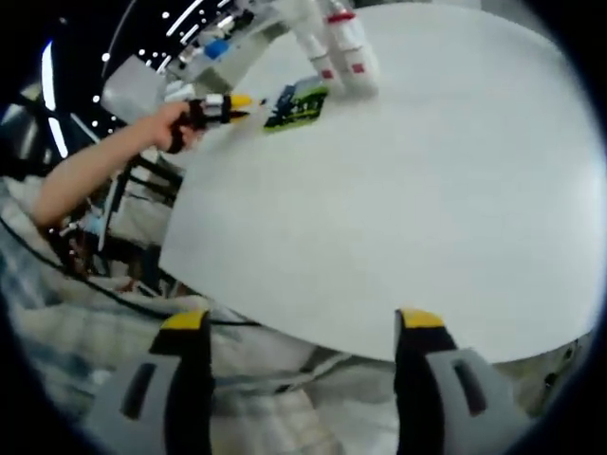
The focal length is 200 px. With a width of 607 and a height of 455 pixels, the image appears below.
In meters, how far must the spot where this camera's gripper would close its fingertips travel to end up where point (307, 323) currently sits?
0.06

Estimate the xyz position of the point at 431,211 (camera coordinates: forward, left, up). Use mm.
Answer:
(149, -113, 11)

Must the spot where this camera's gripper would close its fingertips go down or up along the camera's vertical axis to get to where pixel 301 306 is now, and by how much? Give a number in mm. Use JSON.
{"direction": "down", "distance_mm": 24}

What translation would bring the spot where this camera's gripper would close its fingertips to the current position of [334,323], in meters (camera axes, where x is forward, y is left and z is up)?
(0.032, -0.017, -0.033)

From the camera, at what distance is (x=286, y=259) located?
0.21m

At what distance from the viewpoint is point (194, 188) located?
39.0 centimetres

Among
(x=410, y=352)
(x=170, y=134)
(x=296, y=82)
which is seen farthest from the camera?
(x=296, y=82)

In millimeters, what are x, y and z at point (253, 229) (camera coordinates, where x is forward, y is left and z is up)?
(248, 63, -6)

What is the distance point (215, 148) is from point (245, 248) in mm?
294

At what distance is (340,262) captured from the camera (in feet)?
0.58

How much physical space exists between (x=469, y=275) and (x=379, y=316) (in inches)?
3.30

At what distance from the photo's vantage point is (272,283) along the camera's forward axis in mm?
206

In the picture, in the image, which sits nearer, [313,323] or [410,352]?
[410,352]

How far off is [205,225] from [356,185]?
25.6 centimetres

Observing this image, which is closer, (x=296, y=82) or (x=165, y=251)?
(x=296, y=82)

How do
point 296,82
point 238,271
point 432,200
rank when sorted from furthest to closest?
point 296,82
point 238,271
point 432,200

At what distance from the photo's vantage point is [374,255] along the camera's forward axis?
0.16 m

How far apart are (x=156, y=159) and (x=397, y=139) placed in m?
1.94

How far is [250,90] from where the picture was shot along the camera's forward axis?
453mm

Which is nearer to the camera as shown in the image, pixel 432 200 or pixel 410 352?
pixel 410 352

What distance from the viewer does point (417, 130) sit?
0.18 metres

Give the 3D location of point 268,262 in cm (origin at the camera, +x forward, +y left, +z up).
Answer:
(21.9, 3.8, -4.2)

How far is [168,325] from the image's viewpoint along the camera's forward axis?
7.7cm

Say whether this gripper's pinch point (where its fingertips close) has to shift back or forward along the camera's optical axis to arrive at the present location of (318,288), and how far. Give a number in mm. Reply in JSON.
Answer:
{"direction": "forward", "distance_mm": 52}

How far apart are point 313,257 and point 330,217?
0.04 meters

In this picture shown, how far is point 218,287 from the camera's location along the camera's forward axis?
0.25 m

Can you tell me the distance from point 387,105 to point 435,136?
0.270ft
